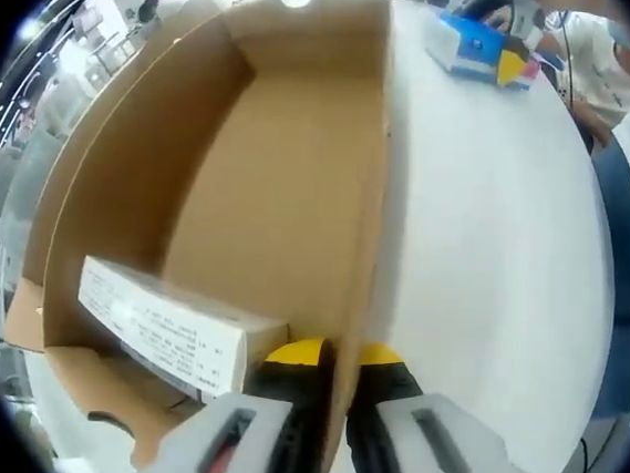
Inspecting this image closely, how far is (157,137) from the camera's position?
0.130 meters

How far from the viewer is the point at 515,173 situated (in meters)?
0.143

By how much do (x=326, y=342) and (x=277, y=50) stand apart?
24.3 centimetres

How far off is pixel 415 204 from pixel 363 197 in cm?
3.7

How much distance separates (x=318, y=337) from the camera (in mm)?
125

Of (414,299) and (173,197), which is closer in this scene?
(414,299)

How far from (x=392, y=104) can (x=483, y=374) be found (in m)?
0.226

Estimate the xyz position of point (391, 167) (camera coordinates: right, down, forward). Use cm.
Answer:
(5.5, -5.0, 15.8)

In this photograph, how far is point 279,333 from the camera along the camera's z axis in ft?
0.342

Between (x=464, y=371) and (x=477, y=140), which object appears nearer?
(x=464, y=371)

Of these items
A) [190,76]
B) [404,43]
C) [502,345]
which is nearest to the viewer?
[502,345]

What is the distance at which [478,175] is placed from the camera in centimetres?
14.7

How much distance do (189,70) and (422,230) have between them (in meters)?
0.214

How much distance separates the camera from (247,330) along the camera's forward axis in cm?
7.2

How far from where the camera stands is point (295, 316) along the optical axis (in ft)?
0.425

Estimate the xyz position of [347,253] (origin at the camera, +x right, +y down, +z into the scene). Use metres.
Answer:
(0.019, 0.010, 0.138)

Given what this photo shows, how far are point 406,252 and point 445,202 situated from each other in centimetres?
4.8

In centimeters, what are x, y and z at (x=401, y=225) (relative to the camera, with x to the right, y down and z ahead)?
(5.5, -0.7, 14.4)

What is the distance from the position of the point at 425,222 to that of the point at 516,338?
11.0 cm

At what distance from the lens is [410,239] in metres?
0.140

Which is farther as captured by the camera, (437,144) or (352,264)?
(437,144)

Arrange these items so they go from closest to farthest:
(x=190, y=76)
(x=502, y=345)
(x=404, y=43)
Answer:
1. (x=502, y=345)
2. (x=190, y=76)
3. (x=404, y=43)

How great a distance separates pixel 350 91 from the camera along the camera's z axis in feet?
0.584
